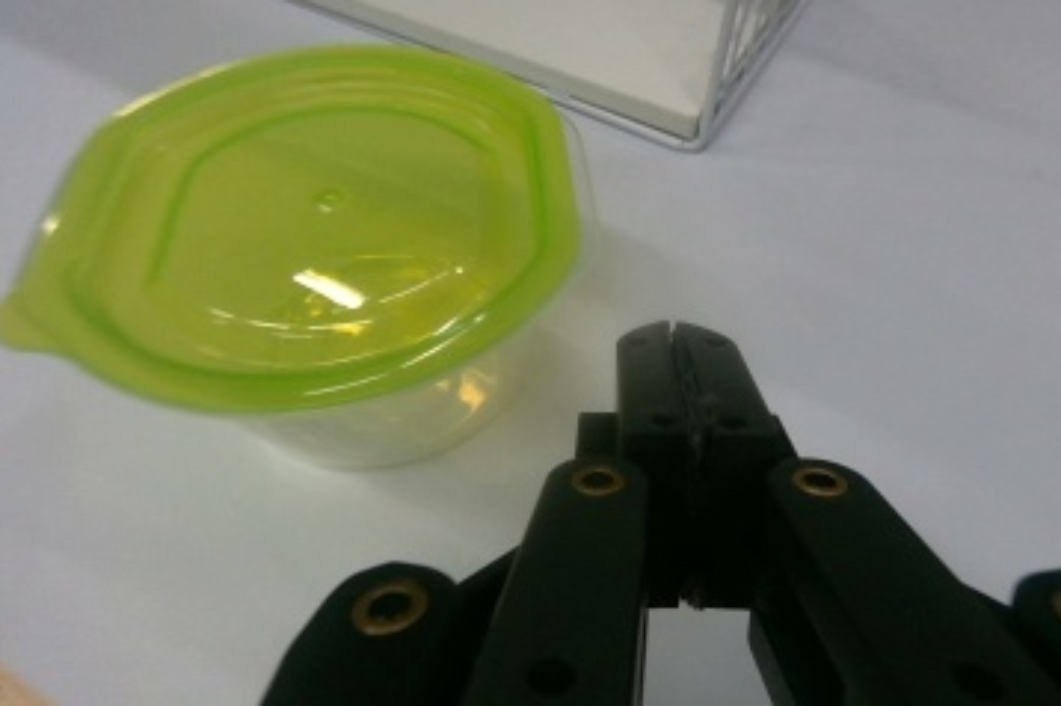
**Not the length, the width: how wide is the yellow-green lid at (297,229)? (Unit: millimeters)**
~103 millimeters

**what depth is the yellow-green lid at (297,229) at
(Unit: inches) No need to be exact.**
~5 inches

